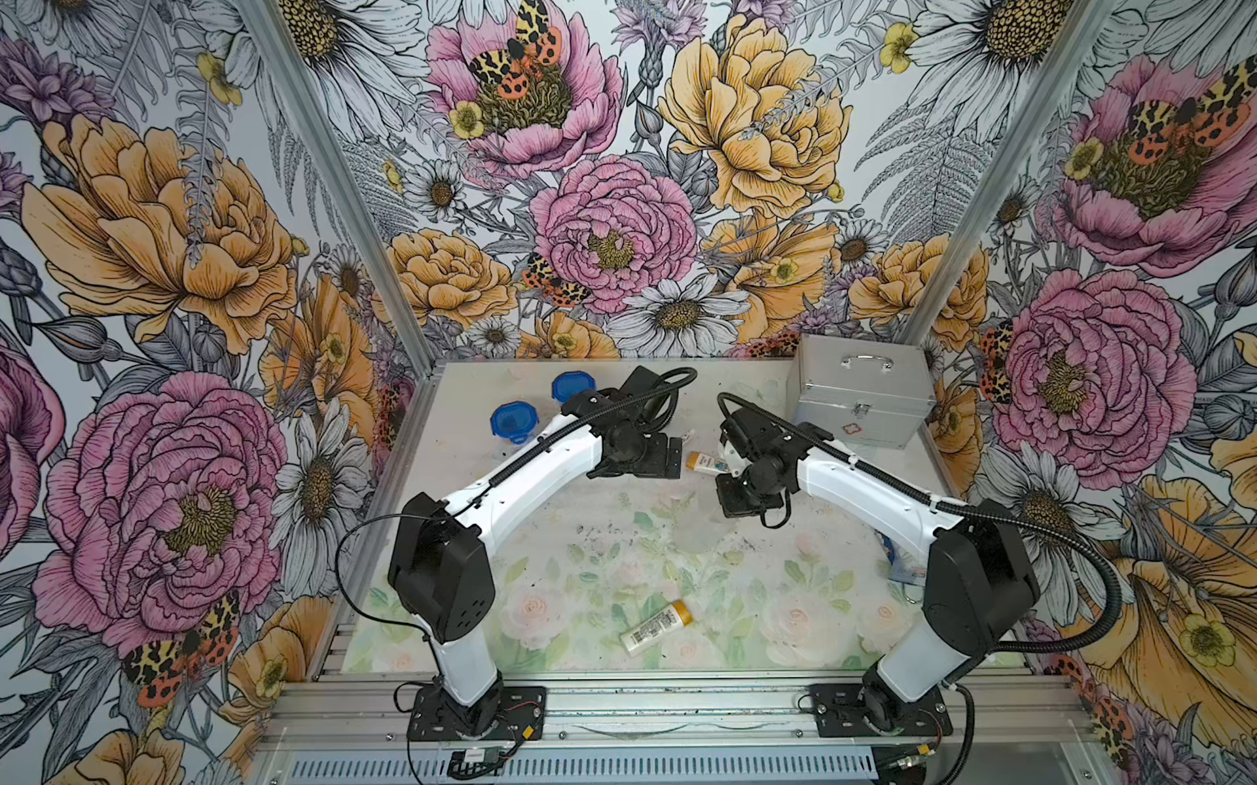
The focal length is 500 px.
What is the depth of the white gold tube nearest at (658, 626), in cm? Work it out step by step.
True size ≈ 12.3 cm
Endpoints: (625, 645), (690, 608)
Size in pixels = sqrt((690 - 625)^2 + (645 - 608)^2) = 75 px
Distance from the camera = focal length * true size / size in pixels = 500 * 12.3 / 75 = 82.0 cm
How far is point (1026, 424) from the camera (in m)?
0.872
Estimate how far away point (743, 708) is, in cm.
76.8
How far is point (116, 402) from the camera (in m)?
0.535
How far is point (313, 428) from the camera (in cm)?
85.4
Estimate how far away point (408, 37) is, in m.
0.759
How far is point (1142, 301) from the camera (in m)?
0.670
